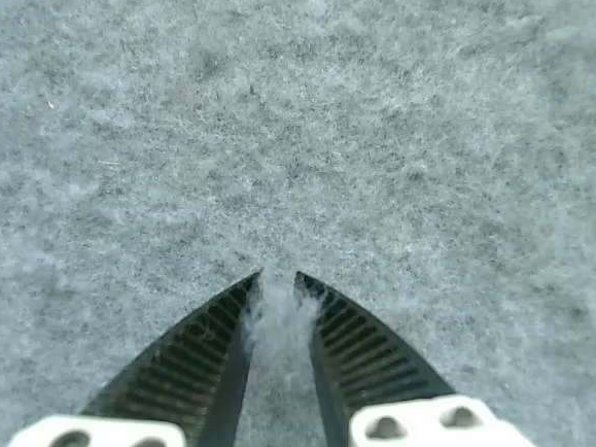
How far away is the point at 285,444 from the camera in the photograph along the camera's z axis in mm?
132

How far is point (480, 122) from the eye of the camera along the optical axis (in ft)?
0.472

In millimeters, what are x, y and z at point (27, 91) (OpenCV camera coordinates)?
(-86, -42, 145)

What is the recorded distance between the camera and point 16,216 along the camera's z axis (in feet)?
0.468

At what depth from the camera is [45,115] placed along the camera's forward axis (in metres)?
0.144

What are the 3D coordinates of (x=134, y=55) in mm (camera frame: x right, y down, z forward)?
(-52, -54, 147)

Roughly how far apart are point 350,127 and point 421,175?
26 mm

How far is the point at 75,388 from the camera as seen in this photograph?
13.8 cm

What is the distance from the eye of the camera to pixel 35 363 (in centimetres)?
13.9

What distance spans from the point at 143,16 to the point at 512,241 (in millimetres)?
135

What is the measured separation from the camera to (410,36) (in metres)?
0.147

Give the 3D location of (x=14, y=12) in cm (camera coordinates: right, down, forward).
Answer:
(-9.2, -6.9, 14.9)

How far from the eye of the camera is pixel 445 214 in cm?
14.1

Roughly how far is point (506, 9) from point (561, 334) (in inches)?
3.96

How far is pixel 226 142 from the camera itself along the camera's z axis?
144mm

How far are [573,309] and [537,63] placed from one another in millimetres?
75

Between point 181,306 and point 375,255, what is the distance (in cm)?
6.0
